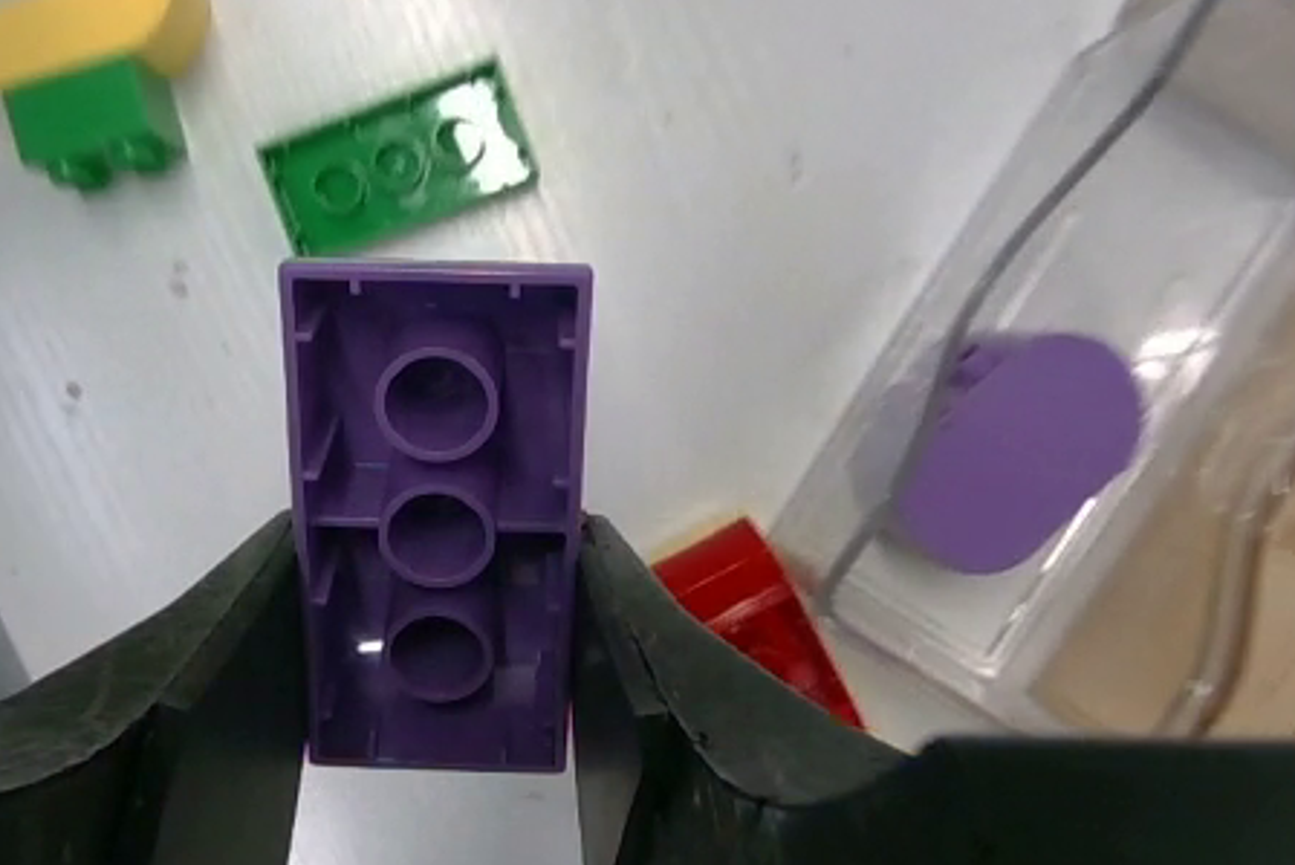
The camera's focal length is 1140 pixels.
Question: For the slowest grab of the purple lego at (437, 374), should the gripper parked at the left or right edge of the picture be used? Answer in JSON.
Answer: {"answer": "right"}

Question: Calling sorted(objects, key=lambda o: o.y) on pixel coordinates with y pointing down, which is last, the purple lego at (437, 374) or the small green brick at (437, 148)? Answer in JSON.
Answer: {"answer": "the purple lego"}

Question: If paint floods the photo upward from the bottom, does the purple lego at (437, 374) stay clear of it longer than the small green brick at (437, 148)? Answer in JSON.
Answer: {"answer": "no"}

